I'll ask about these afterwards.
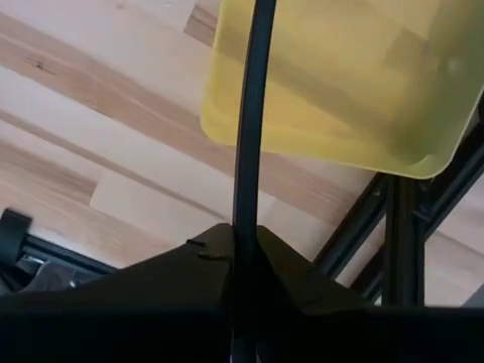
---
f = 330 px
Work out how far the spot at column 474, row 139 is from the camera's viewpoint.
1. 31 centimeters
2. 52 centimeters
1. 31 centimeters

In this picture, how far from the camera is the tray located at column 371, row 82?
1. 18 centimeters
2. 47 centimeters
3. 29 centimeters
3. 29 centimeters

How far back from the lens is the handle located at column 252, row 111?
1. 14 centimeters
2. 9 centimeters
2. 9 centimeters

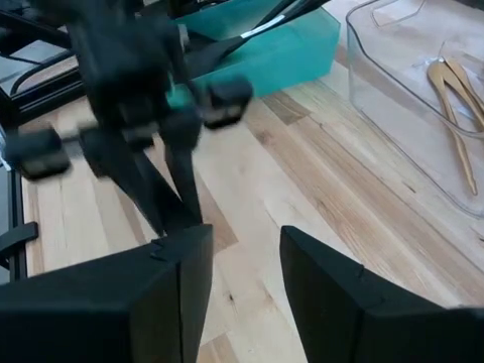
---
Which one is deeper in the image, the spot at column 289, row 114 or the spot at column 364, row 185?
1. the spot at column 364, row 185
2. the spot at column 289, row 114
2. the spot at column 289, row 114

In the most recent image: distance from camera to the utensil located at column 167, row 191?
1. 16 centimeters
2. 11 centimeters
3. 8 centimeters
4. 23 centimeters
4. 23 centimeters

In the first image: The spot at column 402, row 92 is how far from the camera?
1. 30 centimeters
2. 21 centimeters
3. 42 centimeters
1. 30 centimeters

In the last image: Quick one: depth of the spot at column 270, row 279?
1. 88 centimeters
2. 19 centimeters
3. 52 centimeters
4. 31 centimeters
4. 31 centimeters

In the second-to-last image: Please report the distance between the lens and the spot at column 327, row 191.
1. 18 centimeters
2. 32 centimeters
2. 32 centimeters

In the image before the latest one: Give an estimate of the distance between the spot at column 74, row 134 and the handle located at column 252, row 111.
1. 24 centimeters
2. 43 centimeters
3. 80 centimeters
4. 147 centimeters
1. 24 centimeters

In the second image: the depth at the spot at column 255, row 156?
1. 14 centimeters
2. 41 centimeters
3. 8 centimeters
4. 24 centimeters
2. 41 centimeters

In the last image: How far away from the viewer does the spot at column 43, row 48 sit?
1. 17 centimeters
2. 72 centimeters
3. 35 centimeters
2. 72 centimeters

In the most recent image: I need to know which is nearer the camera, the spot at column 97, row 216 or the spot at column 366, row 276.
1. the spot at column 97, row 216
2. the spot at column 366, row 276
2. the spot at column 366, row 276

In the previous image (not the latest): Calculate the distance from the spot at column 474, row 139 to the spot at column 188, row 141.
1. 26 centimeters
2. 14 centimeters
1. 26 centimeters

